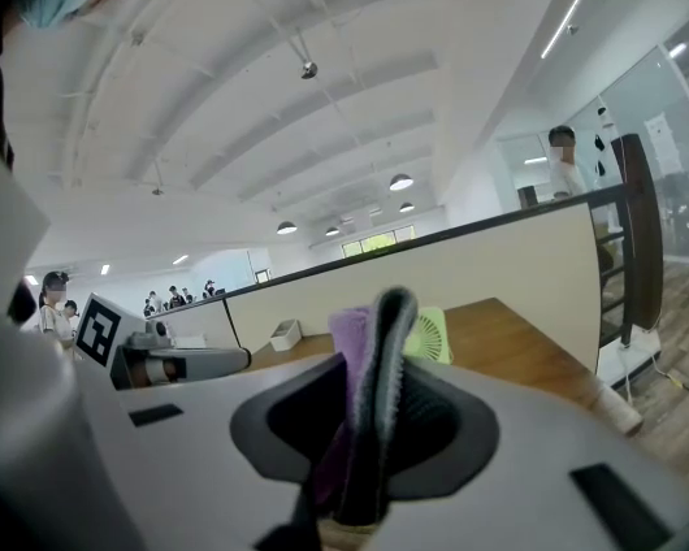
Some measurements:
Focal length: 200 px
<question>Camera-to-spot at pixel (484, 198) range? Give it in meters.</question>
<answer>It's 2.90 meters away.</answer>
<question>Estimate the camera's range to the spot at pixel (476, 294). Give it in meters.</question>
<answer>The depth is 0.61 meters.</answer>
<question>Note to self: check how much farther the spot at pixel (274, 265) is from the camera than the spot at pixel (224, 116). Give it in meters.</question>
<answer>Roughly 3.76 meters.</answer>
<question>Camera-to-spot at pixel (482, 200) range? Give it in meters.</question>
<answer>Roughly 3.00 meters from the viewpoint.</answer>
<question>Checking: how far is the spot at pixel (541, 343) from my camera right now? Give it in meters.</question>
<answer>It's roughly 0.28 meters from the lens.</answer>
<question>Work out how far the spot at pixel (484, 198) is from the spot at pixel (550, 306). Give it in meters.</question>
<answer>3.38 meters</answer>
